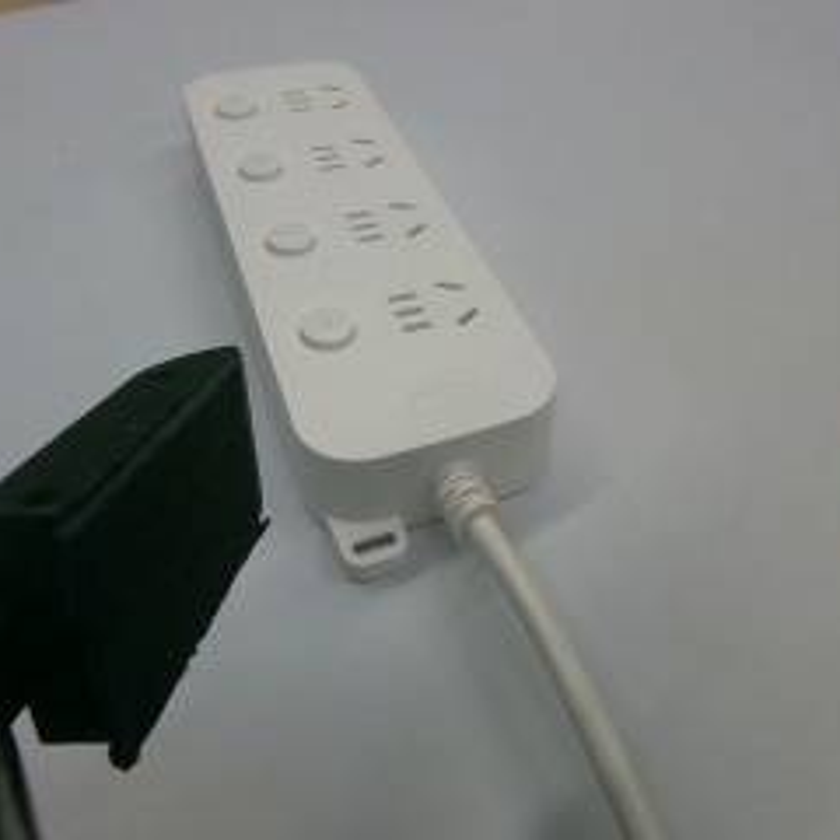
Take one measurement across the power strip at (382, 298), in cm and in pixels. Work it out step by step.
Real size ≈ 6.5 cm
Opposite edges: (262, 335), (483, 269)
Size in pixels = √((483 - 262)² + (335 - 269)²) = 231 px
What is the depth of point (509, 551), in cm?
16.8
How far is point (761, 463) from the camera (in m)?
0.216
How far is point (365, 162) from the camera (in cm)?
25.6
